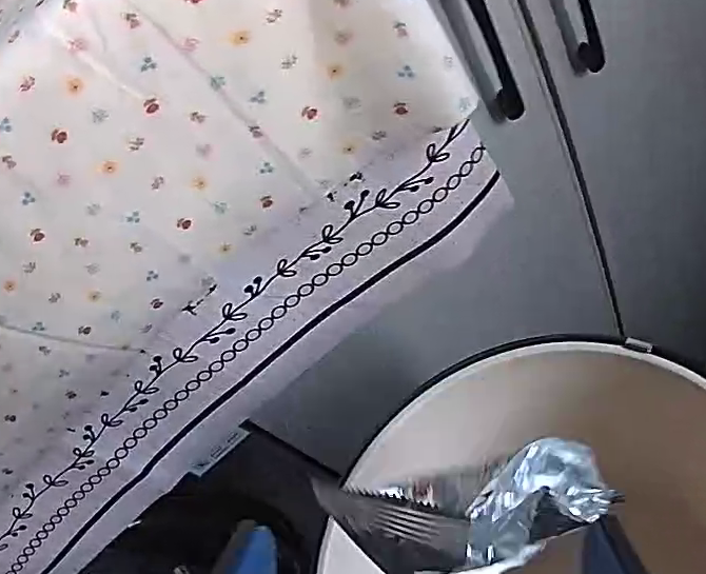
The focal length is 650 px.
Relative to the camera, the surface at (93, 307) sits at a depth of 34.8cm.
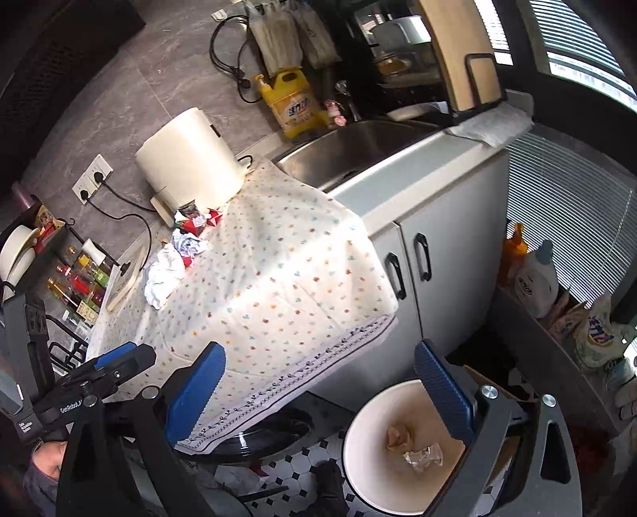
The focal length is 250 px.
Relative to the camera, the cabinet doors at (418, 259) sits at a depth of 40.9cm.
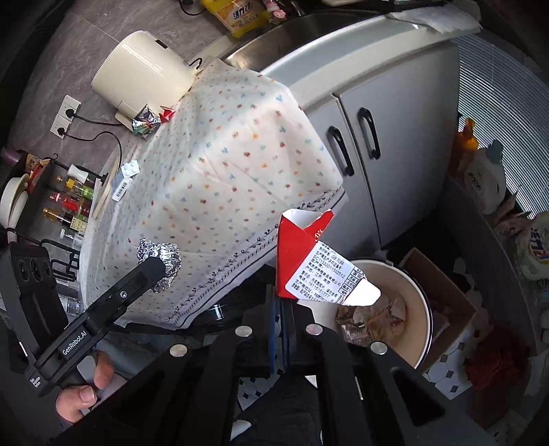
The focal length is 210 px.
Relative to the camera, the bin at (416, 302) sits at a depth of 26.2cm.
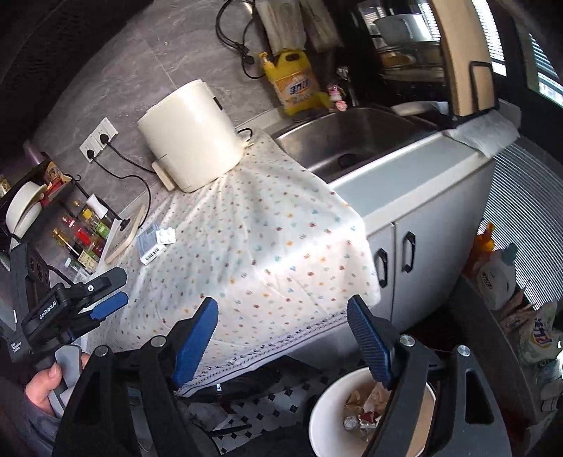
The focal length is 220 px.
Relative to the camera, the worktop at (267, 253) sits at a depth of 27.3cm.
